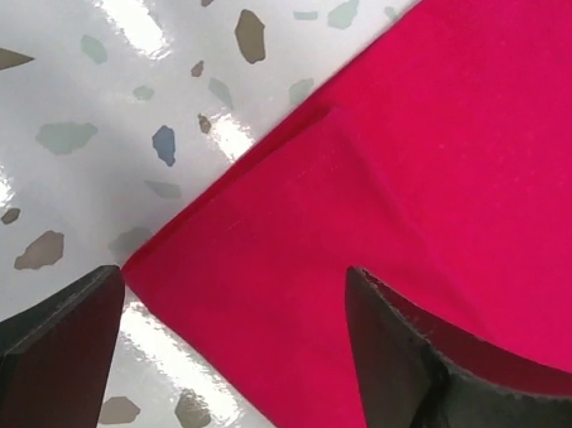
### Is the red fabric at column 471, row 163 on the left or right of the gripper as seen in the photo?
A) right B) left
A)

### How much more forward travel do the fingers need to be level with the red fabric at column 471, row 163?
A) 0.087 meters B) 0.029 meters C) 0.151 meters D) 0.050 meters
A)

